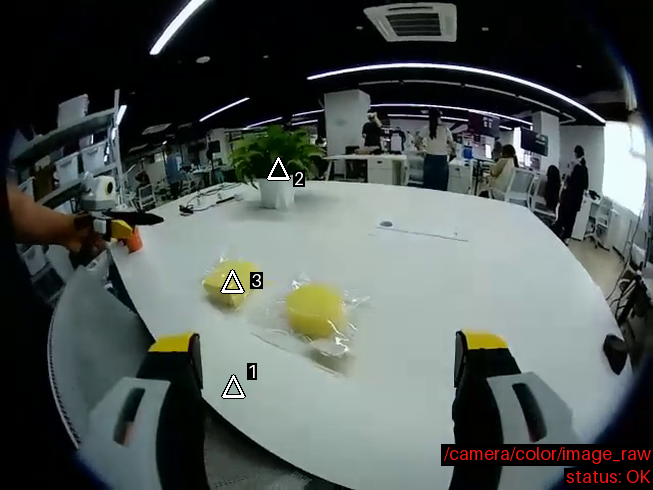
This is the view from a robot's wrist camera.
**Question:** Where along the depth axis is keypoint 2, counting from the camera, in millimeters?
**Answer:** 757 millimeters

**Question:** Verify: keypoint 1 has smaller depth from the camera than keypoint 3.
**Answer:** Yes

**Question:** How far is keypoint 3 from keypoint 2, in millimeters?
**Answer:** 536 millimeters

